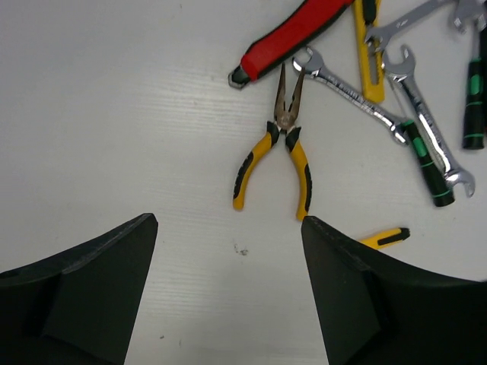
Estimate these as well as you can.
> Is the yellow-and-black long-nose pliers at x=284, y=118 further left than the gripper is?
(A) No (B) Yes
A
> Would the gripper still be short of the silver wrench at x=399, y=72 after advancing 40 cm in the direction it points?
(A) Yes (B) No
B
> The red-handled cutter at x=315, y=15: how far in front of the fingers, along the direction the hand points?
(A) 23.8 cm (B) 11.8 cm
A
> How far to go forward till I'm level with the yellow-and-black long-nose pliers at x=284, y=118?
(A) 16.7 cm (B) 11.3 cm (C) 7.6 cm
A
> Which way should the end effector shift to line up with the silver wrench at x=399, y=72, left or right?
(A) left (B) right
B
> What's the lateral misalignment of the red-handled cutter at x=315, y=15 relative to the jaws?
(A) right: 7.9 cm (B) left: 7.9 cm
A
